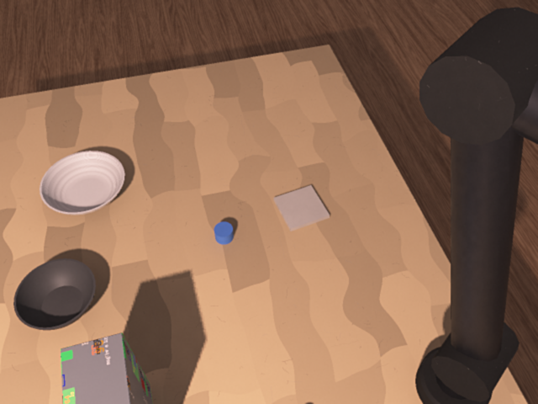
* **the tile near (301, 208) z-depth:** 86.1 cm
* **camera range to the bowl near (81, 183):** 90.5 cm
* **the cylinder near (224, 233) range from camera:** 81.4 cm
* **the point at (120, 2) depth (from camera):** 250.7 cm
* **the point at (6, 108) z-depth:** 103.5 cm
